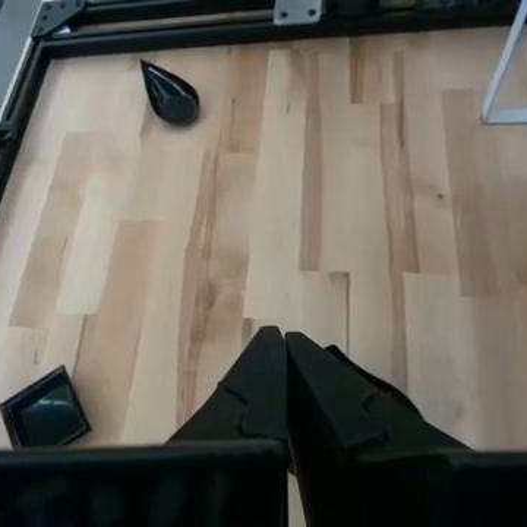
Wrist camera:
Could a parallel gripper set to 2 centimetres close around the black teardrop mini plate at (x=172, y=94)? Answer yes or no.
Answer:
No
Okay, and how long is the black teardrop mini plate at (x=172, y=94)?
Answer:
The estimate for the length of the black teardrop mini plate at (x=172, y=94) is 7.0 centimetres.
How far into the scene is the black square mini plate at (x=41, y=415), counting from the camera?
Answer:
The distance between the camera and the black square mini plate at (x=41, y=415) comes out to 38.2 centimetres.
